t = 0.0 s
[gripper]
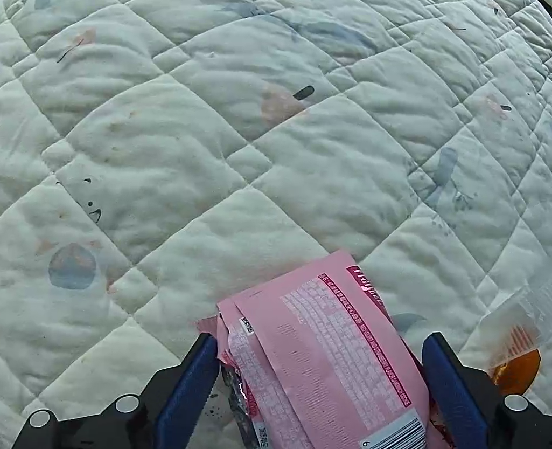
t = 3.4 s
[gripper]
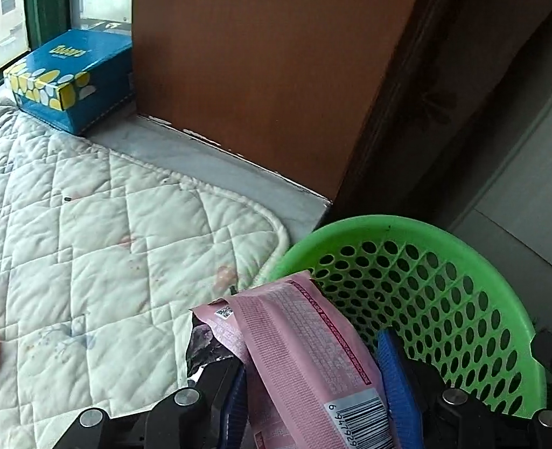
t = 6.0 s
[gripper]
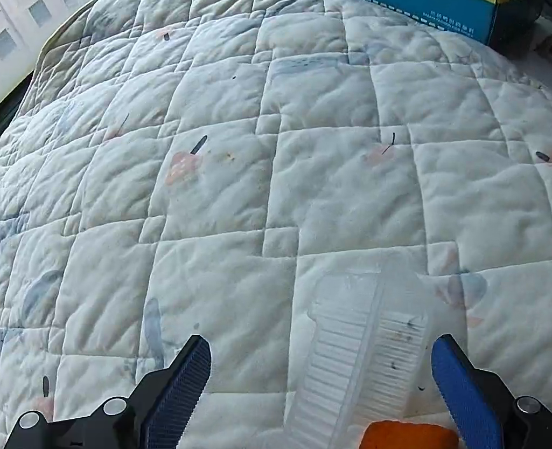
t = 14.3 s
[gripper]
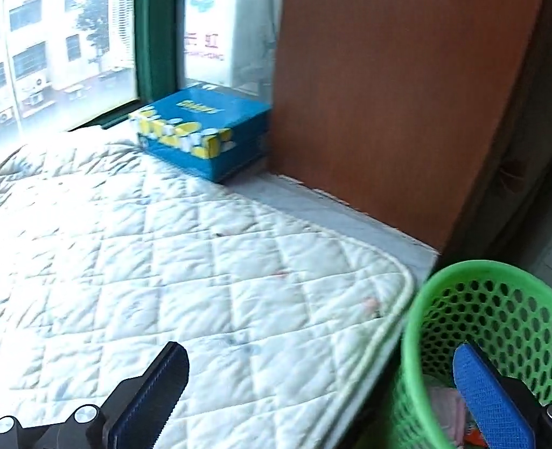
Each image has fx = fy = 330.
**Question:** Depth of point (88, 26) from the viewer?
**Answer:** I'd estimate 56.0 cm.

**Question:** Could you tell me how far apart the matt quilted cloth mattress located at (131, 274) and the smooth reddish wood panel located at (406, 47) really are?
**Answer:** It's about 40.1 cm.

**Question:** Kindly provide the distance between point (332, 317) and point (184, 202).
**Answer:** Just about 26.5 cm.

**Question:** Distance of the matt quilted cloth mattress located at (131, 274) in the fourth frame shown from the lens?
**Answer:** Maybe 36.7 cm.

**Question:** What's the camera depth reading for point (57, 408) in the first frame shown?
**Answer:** It's roughly 10.5 cm from the lens.

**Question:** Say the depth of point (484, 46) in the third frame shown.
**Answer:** About 19.4 cm from the camera.

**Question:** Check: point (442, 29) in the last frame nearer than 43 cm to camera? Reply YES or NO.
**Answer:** YES

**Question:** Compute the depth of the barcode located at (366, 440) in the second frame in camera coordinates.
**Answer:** 7.9 cm from the camera.

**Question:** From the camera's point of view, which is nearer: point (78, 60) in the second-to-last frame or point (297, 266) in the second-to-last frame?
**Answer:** Point (297, 266) in the second-to-last frame is closest.

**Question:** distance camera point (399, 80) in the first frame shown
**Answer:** About 19.0 cm from the camera.

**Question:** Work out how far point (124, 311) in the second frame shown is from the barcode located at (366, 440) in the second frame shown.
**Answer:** Straight line: 22.9 cm.

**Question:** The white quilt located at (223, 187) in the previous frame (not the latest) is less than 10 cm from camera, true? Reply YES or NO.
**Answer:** NO

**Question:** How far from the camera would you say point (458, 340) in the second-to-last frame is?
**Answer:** About 11.9 cm from the camera.

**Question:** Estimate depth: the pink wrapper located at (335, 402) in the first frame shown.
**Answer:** The pink wrapper located at (335, 402) in the first frame shown sits about 8.5 cm away.

